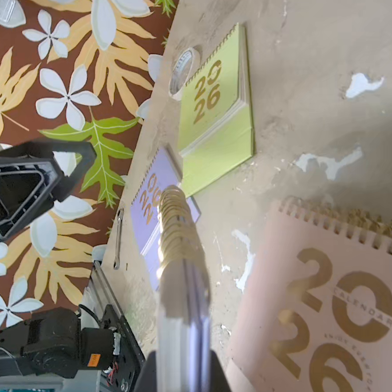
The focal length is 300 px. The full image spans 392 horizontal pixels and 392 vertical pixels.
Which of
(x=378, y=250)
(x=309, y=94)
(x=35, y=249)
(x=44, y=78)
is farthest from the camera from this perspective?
(x=35, y=249)

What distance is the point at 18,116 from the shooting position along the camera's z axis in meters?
0.662

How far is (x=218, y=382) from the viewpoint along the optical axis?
7.8 centimetres

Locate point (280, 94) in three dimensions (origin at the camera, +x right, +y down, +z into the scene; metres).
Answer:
(0.095, -0.108, 0.348)

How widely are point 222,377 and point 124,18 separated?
831 mm

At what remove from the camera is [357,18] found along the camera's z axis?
0.285 meters

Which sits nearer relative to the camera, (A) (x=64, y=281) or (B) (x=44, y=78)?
(B) (x=44, y=78)

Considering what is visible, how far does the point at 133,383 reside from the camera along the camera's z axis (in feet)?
1.483

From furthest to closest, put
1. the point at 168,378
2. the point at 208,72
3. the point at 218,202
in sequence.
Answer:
the point at 208,72, the point at 218,202, the point at 168,378

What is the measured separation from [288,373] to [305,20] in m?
0.331

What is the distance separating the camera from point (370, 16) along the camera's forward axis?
27.5cm

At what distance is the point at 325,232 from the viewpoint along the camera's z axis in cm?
21.0

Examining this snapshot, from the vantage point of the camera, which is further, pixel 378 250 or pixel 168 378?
pixel 378 250

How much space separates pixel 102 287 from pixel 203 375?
0.684m

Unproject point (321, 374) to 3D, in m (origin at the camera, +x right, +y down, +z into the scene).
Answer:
(0.078, 0.104, 0.191)

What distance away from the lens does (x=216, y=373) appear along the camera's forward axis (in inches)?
3.21

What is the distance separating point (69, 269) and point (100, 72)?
0.479 meters

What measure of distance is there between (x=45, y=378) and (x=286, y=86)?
841 millimetres

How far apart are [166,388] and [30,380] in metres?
0.868

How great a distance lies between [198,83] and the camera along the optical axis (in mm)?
502

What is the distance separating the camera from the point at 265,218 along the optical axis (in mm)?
320

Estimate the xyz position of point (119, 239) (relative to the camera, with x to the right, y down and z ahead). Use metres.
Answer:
(-0.178, 0.093, 0.678)

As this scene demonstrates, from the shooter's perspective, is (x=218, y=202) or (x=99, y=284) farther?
(x=99, y=284)
